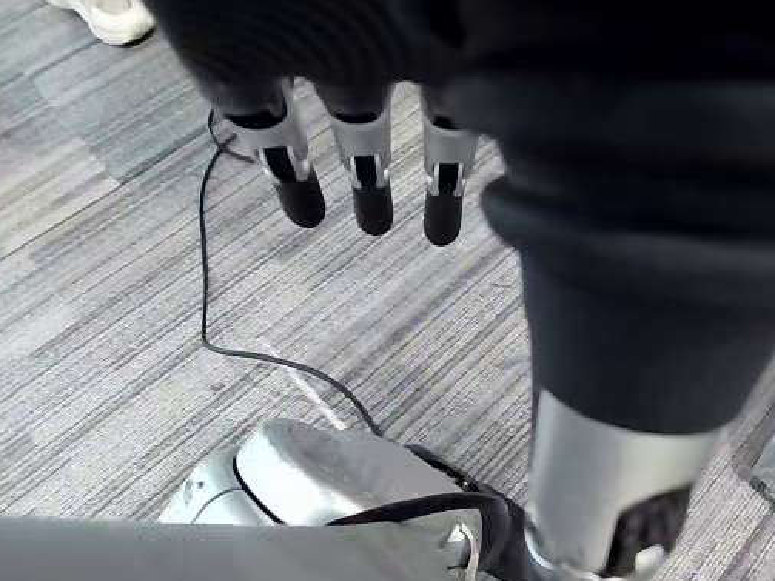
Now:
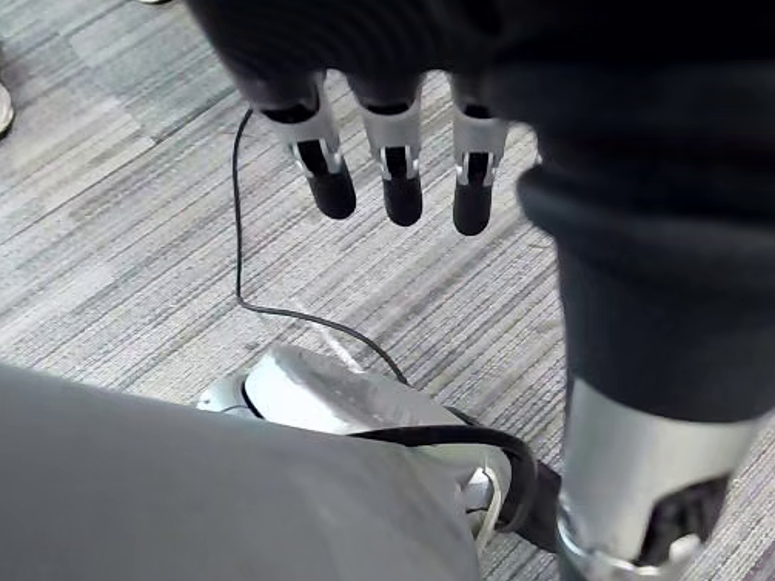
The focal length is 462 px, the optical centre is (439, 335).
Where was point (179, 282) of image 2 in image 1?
[143, 323]
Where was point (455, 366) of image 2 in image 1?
[421, 403]
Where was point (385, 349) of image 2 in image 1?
[352, 388]
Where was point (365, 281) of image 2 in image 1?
[333, 320]
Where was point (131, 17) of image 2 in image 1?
[98, 59]
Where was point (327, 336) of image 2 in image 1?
[294, 376]
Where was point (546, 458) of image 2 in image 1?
[510, 493]
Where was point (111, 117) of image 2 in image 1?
[75, 158]
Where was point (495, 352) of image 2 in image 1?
[460, 388]
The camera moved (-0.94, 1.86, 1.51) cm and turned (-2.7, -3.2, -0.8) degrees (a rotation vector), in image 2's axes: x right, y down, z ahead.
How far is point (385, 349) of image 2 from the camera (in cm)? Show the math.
Match in image 1: (352, 388)
Lens distortion: small
Corrected for the turn = (352, 388) rotated by (2.7, 3.2, 0.8) degrees = (378, 365)
Shift in y = 365 - 349 = 16 px
Pixels from centre = 365 - 335 = 30 px
Depth = (focal length * move down - pixels from centre * move ahead) / shift = (462 * 1.86 - 30 * 1.51) / 16 = (859.32 - 45.3) / 16 = 814.02 / 16 = 50.9 cm
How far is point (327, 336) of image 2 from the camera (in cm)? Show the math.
Match in image 1: (294, 376)
Lens distortion: small
Corrected for the turn = (294, 376) rotated by (2.7, 3.2, 0.8) degrees = (322, 352)
Shift in y = 352 - 336 = 16 px
Pixels from centre = 352 - 335 = 17 px
Depth = (focal length * move down - pixels from centre * move ahead) / shift = (462 * 1.86 - 17 * 1.51) / 16 = (859.32 - 25.67) / 16 = 833.65 / 16 = 52.1 cm
